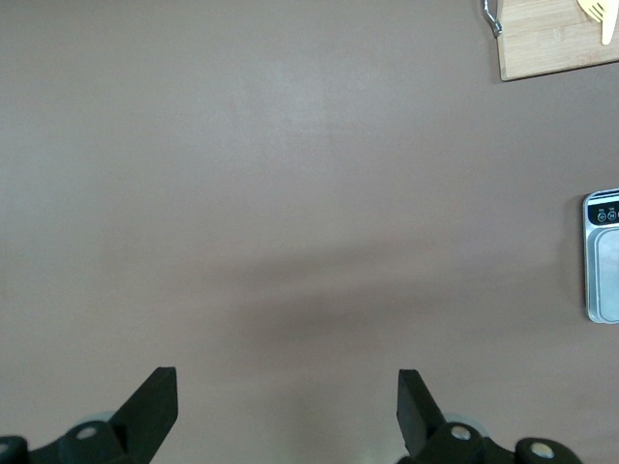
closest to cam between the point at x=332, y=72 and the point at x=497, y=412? point at x=332, y=72
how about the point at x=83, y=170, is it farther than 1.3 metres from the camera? No.
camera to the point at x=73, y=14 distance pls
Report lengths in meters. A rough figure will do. 0.51
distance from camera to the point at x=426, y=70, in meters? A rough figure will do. 0.53
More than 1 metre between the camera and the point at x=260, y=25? No.
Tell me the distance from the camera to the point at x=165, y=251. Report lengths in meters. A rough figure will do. 0.57
